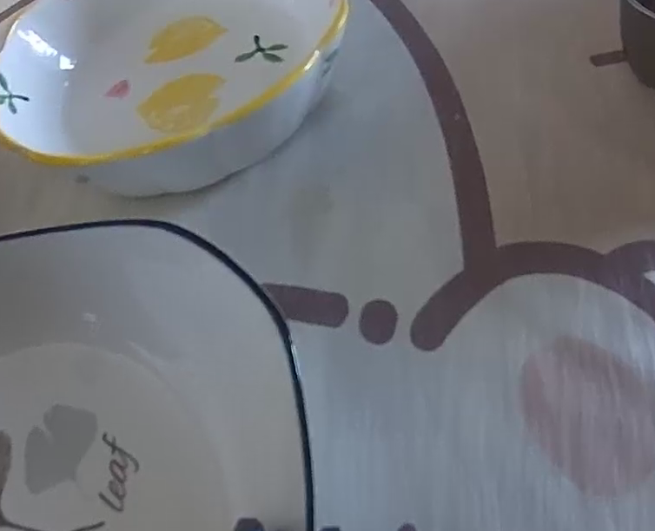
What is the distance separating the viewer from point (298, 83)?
0.210 meters

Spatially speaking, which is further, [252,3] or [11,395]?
[252,3]

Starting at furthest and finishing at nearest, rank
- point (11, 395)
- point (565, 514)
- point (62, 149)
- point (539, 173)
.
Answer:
point (62, 149) > point (539, 173) > point (11, 395) > point (565, 514)

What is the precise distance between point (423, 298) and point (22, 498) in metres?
0.150

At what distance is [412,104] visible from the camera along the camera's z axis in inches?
9.72

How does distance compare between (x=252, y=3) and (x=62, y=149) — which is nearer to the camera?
(x=62, y=149)

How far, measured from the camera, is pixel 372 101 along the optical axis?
9.86 inches

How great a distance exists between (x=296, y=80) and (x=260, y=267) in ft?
0.213

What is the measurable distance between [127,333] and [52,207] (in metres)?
0.097

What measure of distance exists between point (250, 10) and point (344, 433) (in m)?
0.193

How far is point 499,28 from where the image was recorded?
264mm

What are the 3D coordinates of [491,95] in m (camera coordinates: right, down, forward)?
(0.064, -0.069, 0.245)

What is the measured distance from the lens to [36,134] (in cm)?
24.1

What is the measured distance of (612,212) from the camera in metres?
0.213

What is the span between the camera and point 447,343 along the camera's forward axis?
0.198 m

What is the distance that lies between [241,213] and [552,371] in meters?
0.120

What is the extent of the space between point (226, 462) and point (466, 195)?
123mm

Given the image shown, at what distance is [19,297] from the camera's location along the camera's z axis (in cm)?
18.7

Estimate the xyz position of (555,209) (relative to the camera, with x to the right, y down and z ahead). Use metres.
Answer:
(0.079, -0.022, 0.216)

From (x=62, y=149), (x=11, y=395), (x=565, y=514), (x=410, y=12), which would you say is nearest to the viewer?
(x=565, y=514)

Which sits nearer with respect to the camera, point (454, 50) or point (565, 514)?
point (565, 514)

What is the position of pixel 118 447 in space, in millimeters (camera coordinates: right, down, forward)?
(-67, 57, 193)

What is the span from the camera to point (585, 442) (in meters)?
0.177
